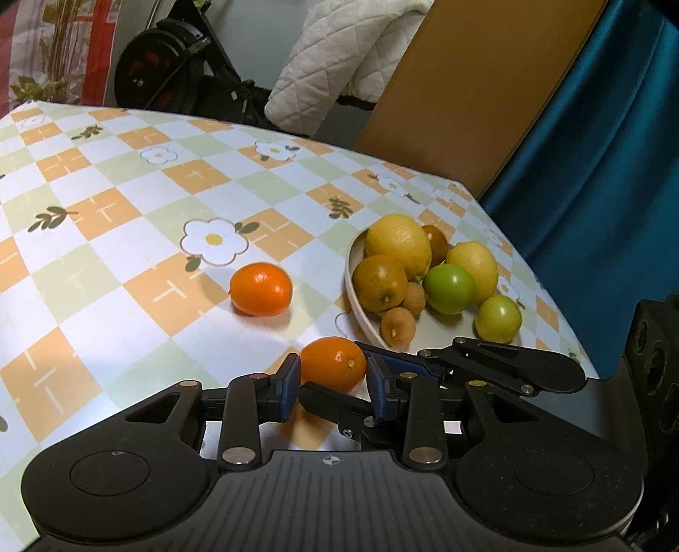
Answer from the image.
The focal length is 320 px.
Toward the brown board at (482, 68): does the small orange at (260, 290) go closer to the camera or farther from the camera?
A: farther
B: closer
A
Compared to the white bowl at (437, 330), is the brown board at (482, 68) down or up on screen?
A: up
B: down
A
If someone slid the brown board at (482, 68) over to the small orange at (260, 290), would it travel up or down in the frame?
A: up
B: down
B
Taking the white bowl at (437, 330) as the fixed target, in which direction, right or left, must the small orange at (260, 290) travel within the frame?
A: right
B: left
A
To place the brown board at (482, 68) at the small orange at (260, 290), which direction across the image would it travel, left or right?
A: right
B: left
B
